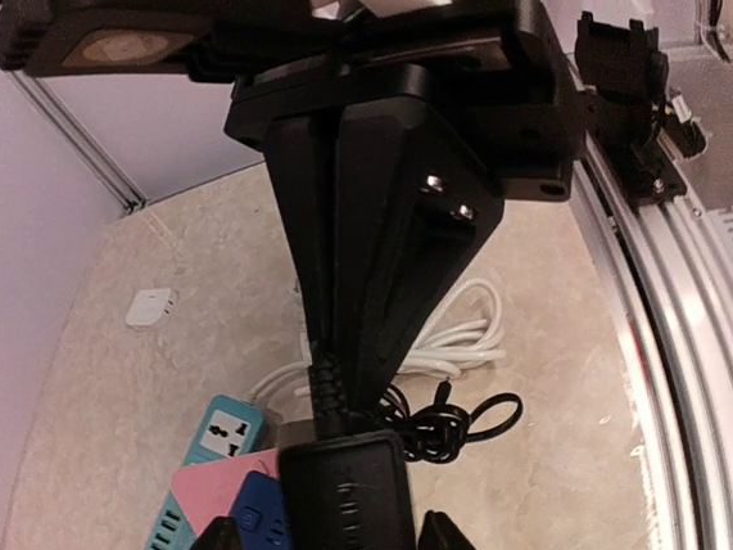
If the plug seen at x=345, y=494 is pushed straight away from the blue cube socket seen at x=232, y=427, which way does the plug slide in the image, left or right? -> right
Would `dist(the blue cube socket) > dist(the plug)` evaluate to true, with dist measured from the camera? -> yes
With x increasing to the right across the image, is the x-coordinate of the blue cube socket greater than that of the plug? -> no
